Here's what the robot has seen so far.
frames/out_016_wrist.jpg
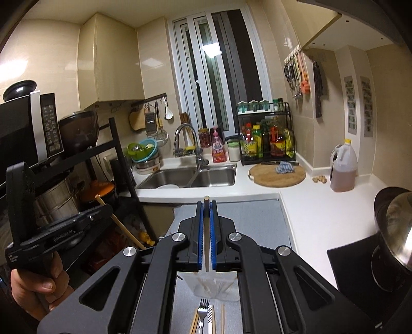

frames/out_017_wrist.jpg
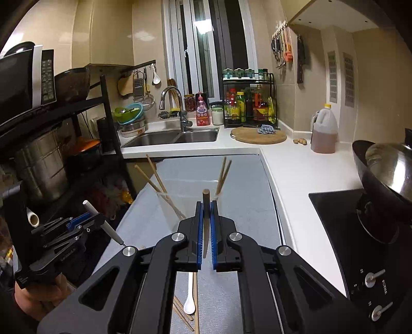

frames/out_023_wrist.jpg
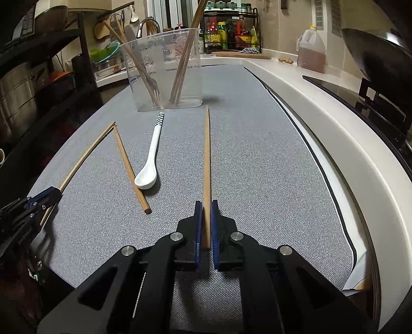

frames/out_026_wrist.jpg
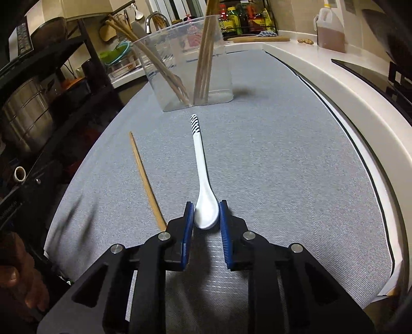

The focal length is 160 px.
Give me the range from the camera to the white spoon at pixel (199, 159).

6.8 in

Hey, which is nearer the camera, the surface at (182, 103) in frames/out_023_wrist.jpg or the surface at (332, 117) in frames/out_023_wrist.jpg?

the surface at (332, 117) in frames/out_023_wrist.jpg

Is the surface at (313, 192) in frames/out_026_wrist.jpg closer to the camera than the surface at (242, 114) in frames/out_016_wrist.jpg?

yes

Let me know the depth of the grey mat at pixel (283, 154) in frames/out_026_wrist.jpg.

6.0 in

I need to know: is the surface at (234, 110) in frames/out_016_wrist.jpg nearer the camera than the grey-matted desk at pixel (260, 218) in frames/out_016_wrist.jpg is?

no

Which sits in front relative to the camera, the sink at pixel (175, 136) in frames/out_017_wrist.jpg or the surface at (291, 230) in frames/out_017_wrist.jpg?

the surface at (291, 230) in frames/out_017_wrist.jpg

